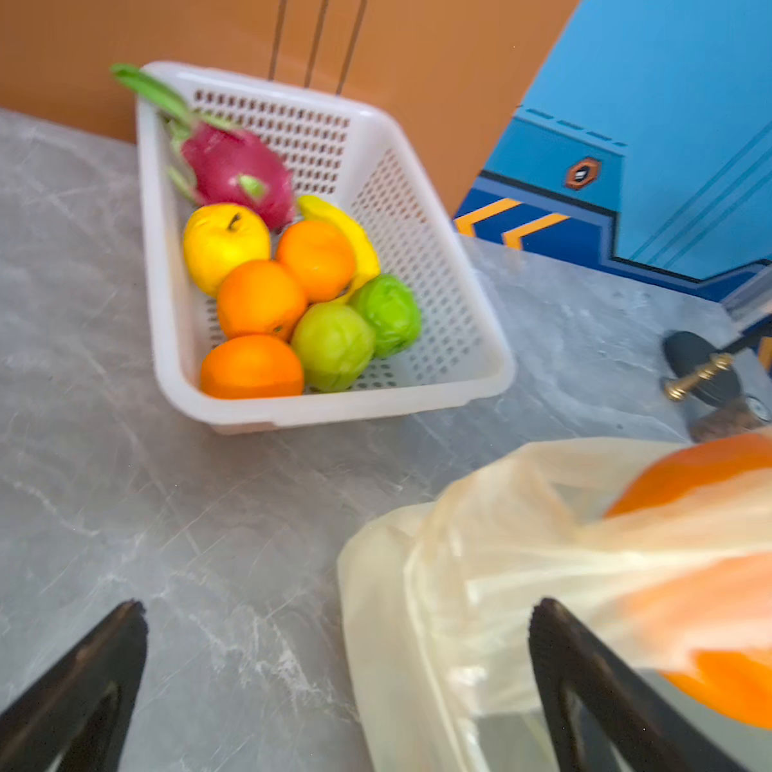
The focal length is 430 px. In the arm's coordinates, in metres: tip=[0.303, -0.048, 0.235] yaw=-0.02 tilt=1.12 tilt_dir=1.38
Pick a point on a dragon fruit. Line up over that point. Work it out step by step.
Dragon fruit: at (237, 172)
Where the gripper would land: (226, 680)
Gap right in the picture ≈ -0.053 m (measured in the arm's xy plane; from this camera angle, the point appears right of the landing spot)
Gap up in the picture ≈ 0.349 m
Picture right, in the arm's axes = (cos(yaw), sin(yaw)) = (cos(-0.02), sin(-0.02)) = (1.000, -0.020)
Picture up, in the arm's axes = (-sin(yaw), cos(yaw)) = (0.020, 1.000)
Move = gap right * picture right + gap up * picture up = -0.053 * (1.000, -0.020) + 0.349 * (0.020, 1.000) = (-0.046, 0.350) m
Target = tip + move = (0.303, -0.048) + (-0.046, 0.350) = (0.257, 0.302) m
Distance to move = sqrt((-0.046)^2 + 0.350^2) = 0.353 m
Lined up before moving (within 0.02 m)? 0.353 >= 0.02, so no
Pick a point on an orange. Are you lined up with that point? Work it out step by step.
Orange: at (314, 253)
Where the gripper would land: (226, 680)
Gap right in the picture ≈ 0.027 m
Gap up in the picture ≈ 0.307 m
Picture right, in the arm's axes = (cos(yaw), sin(yaw)) = (cos(-0.02), sin(-0.02)) = (1.000, -0.020)
Picture up, in the arm's axes = (-sin(yaw), cos(yaw)) = (0.020, 1.000)
Move = gap right * picture right + gap up * picture up = 0.027 * (1.000, -0.020) + 0.307 * (0.020, 1.000) = (0.033, 0.306) m
Target = tip + move = (0.303, -0.048) + (0.033, 0.306) = (0.336, 0.258) m
Distance to move = sqrt(0.033^2 + 0.306^2) = 0.308 m
Lined up (within 0.02 m)? 0.308 >= 0.02, so no
